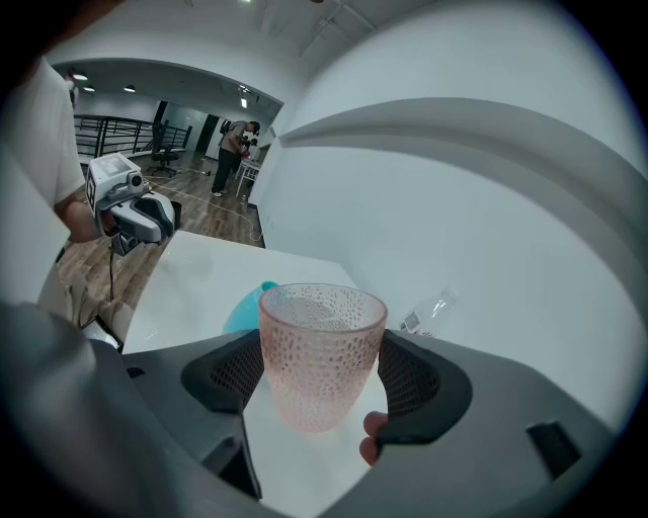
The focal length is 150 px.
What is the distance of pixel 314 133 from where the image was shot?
4.002 feet

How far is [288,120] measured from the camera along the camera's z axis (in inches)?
71.30

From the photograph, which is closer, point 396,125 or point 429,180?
point 429,180

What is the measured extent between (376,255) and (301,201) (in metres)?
0.854

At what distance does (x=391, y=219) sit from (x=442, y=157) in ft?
0.987

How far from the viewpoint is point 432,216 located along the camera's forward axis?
421 millimetres

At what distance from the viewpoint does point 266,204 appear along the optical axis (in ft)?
6.810

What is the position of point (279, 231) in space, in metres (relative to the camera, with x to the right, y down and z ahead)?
(-0.441, -0.252, 1.452)

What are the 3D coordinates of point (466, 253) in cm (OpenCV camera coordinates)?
(39.1, -0.9, 33.1)

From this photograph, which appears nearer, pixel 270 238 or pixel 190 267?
pixel 190 267

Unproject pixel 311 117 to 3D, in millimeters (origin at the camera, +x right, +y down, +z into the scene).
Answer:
(-115, -1192, 1031)

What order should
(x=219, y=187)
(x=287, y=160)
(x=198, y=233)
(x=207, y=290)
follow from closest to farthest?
(x=207, y=290) → (x=198, y=233) → (x=287, y=160) → (x=219, y=187)

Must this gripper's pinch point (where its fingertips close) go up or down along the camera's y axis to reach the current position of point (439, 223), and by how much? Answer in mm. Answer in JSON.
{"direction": "up", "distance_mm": 158}

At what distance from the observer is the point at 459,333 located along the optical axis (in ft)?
1.002

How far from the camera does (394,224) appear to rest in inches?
21.00

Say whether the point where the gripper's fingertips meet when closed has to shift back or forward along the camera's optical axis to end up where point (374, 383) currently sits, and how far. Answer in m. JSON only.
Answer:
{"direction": "forward", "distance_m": 0.139}

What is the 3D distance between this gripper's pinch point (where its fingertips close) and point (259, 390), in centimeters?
16.6

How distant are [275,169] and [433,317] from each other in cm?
263.4

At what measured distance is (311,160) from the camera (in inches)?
47.30

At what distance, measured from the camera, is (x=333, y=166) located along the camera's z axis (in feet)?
3.031

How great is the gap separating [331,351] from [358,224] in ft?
2.177

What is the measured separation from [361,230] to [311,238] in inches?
15.91

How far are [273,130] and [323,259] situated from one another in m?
2.452

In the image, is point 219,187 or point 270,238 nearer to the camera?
point 270,238

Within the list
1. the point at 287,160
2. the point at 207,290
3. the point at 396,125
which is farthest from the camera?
the point at 287,160

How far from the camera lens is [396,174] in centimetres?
54.8

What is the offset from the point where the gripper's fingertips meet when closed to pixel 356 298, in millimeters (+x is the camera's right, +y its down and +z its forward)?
(30, -22, 0)
